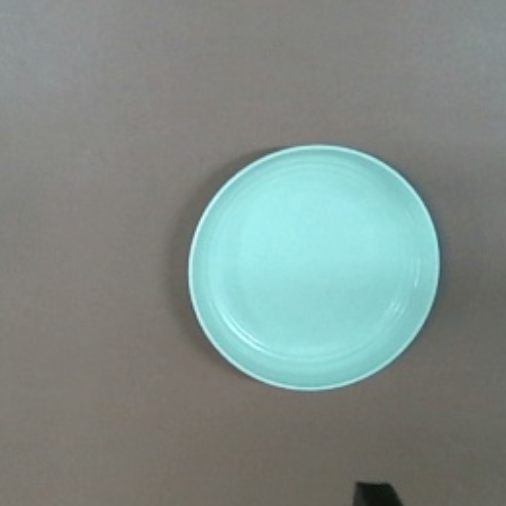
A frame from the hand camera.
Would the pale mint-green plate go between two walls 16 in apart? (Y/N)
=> Y
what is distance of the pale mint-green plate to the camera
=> 24.1 in
